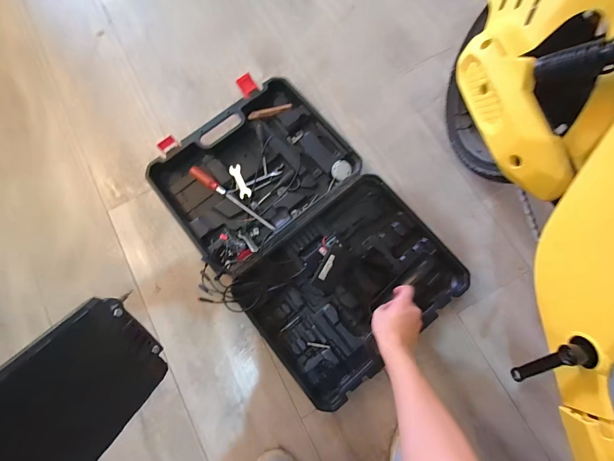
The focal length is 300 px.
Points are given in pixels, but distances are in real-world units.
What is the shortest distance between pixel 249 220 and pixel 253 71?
0.408m

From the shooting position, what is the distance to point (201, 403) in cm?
62.0

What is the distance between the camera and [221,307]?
658 mm

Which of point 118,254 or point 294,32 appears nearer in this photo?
point 118,254

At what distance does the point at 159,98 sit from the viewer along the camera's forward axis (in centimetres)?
79.6

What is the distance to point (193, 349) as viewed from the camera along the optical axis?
0.637 metres

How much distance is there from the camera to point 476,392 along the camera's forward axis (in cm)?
63.7

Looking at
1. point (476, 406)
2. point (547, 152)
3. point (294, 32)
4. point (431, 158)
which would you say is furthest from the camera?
point (294, 32)

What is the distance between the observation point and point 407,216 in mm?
692

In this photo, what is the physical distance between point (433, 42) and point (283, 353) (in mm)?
872

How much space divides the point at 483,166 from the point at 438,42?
1.320 ft

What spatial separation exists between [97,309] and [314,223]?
513mm

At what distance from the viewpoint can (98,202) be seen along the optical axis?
71.3 centimetres

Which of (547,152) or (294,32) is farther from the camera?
(294,32)

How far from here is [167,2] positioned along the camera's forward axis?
0.848 meters

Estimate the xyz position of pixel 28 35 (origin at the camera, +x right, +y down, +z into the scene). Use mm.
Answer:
(-755, -529, 817)

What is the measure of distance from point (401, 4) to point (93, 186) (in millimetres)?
941

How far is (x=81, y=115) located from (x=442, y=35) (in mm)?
982

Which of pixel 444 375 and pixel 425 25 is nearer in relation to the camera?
pixel 444 375

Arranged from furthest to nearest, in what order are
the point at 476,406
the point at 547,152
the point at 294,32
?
1. the point at 294,32
2. the point at 476,406
3. the point at 547,152

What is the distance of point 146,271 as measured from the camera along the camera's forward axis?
27.05 inches

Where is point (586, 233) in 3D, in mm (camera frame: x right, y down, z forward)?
(357, 3, 385)

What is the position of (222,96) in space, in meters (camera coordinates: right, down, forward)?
(-0.223, -0.353, 0.797)
